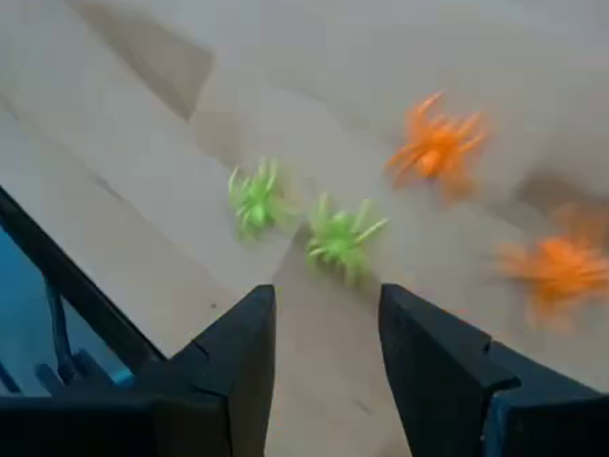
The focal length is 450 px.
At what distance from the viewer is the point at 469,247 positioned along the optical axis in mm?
143

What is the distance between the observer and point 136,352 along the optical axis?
21.9 centimetres

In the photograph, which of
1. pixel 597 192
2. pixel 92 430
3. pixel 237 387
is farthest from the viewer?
pixel 597 192

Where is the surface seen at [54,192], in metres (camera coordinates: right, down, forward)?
(-0.141, -0.020, 0.244)

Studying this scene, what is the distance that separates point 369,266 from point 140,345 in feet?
0.42

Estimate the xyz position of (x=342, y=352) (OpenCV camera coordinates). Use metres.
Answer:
(0.014, 0.046, 0.167)

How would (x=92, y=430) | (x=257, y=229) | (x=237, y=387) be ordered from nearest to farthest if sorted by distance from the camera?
(x=92, y=430)
(x=237, y=387)
(x=257, y=229)

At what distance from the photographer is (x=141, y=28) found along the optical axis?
8.01 inches

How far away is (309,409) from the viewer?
0.18 meters

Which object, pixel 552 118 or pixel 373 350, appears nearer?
pixel 552 118

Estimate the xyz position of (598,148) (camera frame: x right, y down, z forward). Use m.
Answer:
(0.082, -0.022, 0.125)

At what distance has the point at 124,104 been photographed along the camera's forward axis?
21.2 centimetres

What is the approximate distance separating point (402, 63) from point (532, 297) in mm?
85

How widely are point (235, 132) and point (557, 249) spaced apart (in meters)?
0.12

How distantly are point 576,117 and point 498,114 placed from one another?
0.067 ft

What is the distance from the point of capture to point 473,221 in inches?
5.60

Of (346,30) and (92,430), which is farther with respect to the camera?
(346,30)

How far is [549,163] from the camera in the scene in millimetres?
131

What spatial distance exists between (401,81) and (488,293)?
0.244 feet

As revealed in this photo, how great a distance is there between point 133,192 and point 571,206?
181mm

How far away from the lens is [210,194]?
191 mm

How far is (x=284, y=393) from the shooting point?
7.13 inches
